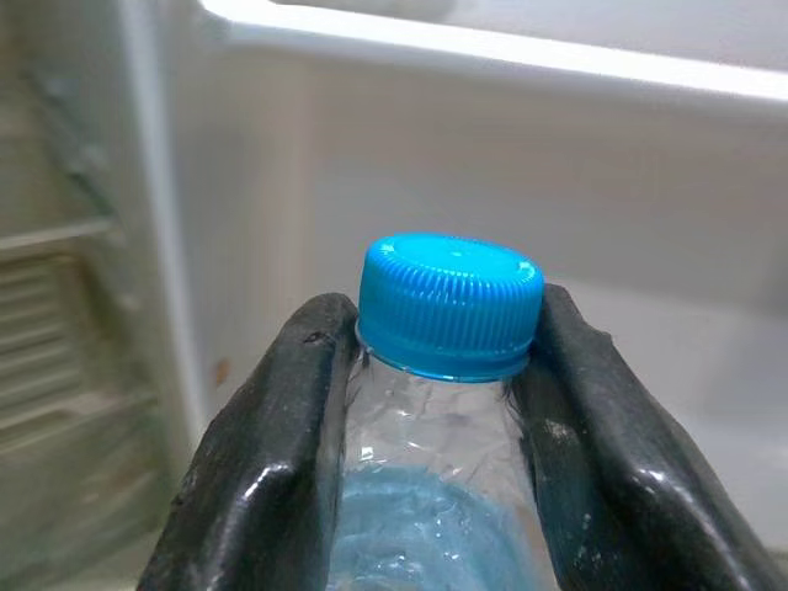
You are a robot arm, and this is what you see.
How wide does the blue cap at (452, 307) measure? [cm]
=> 2.9 cm
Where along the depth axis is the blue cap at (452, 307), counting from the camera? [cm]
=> 7.2 cm
